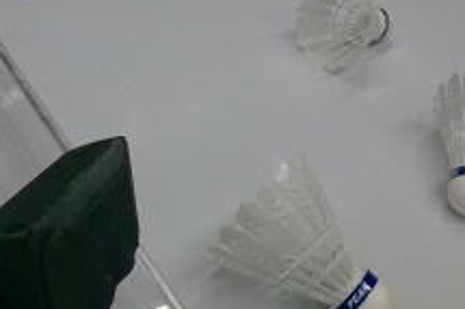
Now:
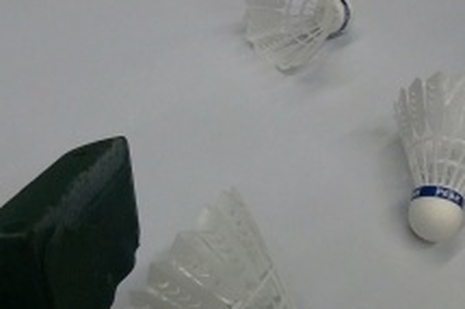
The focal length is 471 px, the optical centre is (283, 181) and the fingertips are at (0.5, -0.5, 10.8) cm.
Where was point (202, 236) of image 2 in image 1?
[281, 185]
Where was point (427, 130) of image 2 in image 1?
[464, 118]
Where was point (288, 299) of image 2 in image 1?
[349, 247]
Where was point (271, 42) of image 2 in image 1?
[319, 47]
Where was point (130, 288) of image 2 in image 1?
[221, 226]
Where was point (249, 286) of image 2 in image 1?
[318, 231]
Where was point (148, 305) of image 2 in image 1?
[235, 241]
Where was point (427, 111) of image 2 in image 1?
[464, 102]
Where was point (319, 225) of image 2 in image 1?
[367, 200]
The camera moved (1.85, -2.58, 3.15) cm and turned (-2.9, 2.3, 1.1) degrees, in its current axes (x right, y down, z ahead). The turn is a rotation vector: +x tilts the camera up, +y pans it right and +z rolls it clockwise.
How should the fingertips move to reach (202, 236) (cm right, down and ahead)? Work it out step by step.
In image 1: (281, 185)
Lens distortion: small
With the camera's turn undone = (281, 185) rotated by (2.9, -2.3, -1.1) degrees = (262, 161)
Shift in y = 161 - 236 = -75 px
Pixels from centre = 161 - 181 = -20 px
Depth = (focal length * move down - pixels from centre * move ahead) / shift = (471 * (-2.58) - (-20) * 3.15) / (-75) = (-1215.18 - (-63)) / (-75) = -1152.18 / (-75) = 15.4 cm
Right of the camera = (x - centre x) * depth / focal length = (202 - 283) * 15.4 / 471 = -2.6 cm
Down from the camera = (y - centre y) * depth / focal length = (236 - 181) * 15.4 / 471 = 1.8 cm
Offset = (right, down, depth) - fingertips = (-2.6, 1.8, 15.4) - (0.5, -0.5, 10.8) = (-3.1, 2.3, 4.6) cm
Would closing now pinch that exact spot? no
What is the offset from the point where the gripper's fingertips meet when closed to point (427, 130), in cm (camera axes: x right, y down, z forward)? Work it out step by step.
In image 1: (464, 118)
Lens distortion: small
With the camera's turn undone = (464, 118) rotated by (2.9, -2.3, -1.1) degrees = (443, 91)
Shift in y = 91 - 130 = -39 px
Pixels from centre = 91 - 181 = -90 px
Depth = (focal length * move down - pixels from centre * move ahead) / shift = (471 * (-2.58) - (-90) * 3.15) / (-39) = (-1215.18 - (-283.5)) / (-39) = -931.68 / (-39) = 23.9 cm
Right of the camera = (x - centre x) * depth / focal length = (427 - 283) * 23.9 / 471 = 7.3 cm
Down from the camera = (y - centre y) * depth / focal length = (130 - 181) * 23.9 / 471 = -2.6 cm
Offset = (right, down, depth) - fingertips = (7.3, -2.6, 23.9) - (0.5, -0.5, 10.8) = (6.8, -2.1, 13.1) cm
Would closing now pinch that exact spot? no
